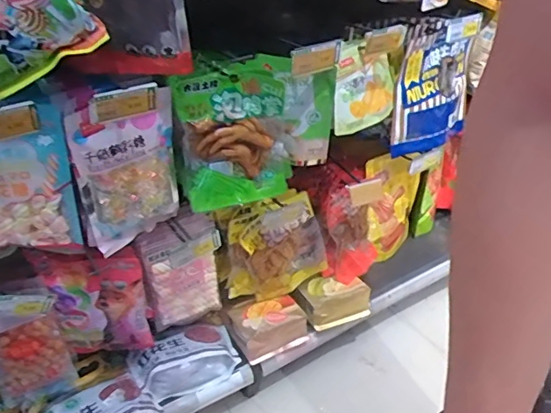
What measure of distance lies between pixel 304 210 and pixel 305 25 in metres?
0.37

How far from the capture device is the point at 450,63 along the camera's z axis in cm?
107.2

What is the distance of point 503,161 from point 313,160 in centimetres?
69.7

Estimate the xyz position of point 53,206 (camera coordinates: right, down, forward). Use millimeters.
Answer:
(-335, 1, 762)

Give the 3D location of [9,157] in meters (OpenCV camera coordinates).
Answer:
(-0.381, -0.071, 0.721)

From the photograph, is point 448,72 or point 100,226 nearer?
point 100,226

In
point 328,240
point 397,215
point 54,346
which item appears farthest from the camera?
point 397,215

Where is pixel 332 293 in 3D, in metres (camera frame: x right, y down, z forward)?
(0.125, 0.192, 1.109)

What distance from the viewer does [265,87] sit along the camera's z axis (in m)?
0.79

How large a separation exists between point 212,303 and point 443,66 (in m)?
0.69

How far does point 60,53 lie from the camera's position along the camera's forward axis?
2.118 feet

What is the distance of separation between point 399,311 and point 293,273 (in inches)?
14.72

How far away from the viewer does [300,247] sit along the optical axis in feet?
3.47

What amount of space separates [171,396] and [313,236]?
42.0 cm

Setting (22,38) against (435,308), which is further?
(435,308)

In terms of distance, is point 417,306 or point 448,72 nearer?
point 448,72

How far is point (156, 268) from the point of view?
36.05 inches

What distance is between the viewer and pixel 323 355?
1.21 m

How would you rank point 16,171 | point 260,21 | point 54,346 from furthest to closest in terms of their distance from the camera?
point 260,21
point 54,346
point 16,171

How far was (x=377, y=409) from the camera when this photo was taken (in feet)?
3.62

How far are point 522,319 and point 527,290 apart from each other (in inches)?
0.71

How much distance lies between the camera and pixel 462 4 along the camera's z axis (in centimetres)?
124.3

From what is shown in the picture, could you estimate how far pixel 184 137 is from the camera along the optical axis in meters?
0.81
